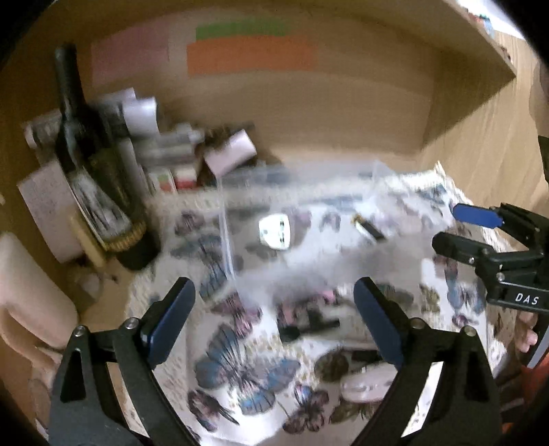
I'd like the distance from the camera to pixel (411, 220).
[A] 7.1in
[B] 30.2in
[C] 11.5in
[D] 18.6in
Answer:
C
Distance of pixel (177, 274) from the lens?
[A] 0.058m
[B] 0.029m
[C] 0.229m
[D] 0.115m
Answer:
C
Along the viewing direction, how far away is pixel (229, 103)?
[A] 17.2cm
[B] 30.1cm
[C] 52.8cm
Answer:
B
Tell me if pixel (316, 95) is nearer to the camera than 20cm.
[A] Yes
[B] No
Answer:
B
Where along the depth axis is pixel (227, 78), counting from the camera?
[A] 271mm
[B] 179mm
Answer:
A
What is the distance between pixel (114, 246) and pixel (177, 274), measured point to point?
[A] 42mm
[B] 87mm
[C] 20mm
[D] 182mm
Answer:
B
